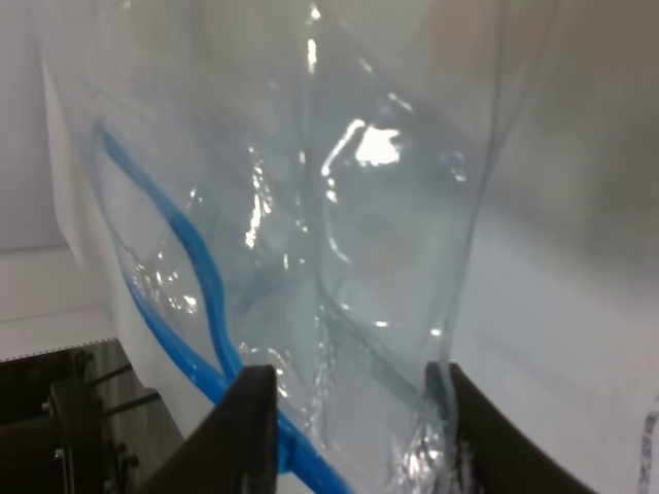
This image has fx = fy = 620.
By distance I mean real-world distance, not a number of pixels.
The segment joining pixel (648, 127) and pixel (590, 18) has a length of 3.0 centimeters.
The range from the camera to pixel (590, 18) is 14.4 centimeters.
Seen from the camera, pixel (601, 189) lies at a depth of 14.7 centimeters.
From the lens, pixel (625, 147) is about 14.0 centimeters away.
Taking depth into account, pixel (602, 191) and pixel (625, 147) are 1.1 centimeters apart.
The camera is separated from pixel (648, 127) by 13.5 centimeters.
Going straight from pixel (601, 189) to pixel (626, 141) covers 1.2 centimeters.
